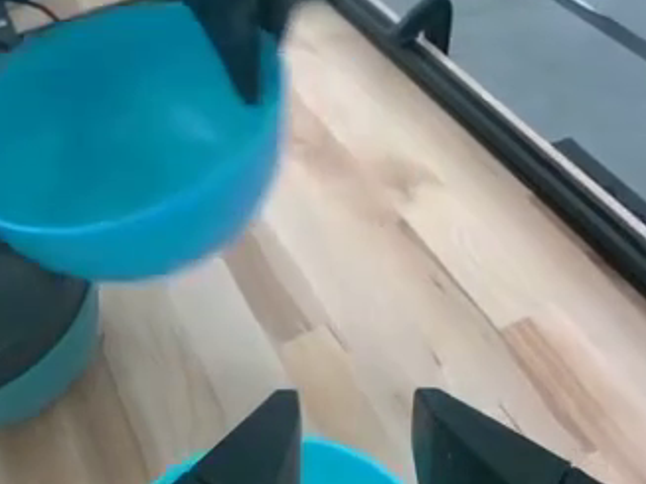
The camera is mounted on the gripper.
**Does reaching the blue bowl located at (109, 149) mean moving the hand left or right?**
Going by the photo, left.

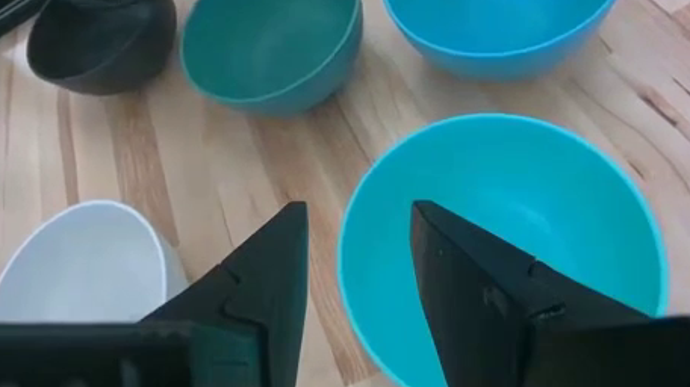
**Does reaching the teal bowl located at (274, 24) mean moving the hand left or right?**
Going by the photo, left.

